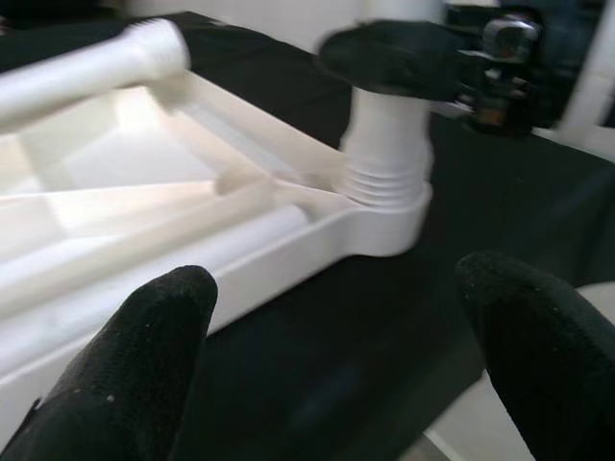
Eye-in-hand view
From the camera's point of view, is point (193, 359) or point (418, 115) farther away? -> Point (418, 115).
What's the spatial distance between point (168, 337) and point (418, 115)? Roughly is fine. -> Around 18 centimetres.
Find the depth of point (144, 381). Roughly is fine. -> Around 6 centimetres.
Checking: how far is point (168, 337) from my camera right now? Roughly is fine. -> Around 7 centimetres.
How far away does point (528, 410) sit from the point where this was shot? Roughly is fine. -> Around 8 centimetres.
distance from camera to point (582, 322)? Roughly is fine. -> Around 7 centimetres.
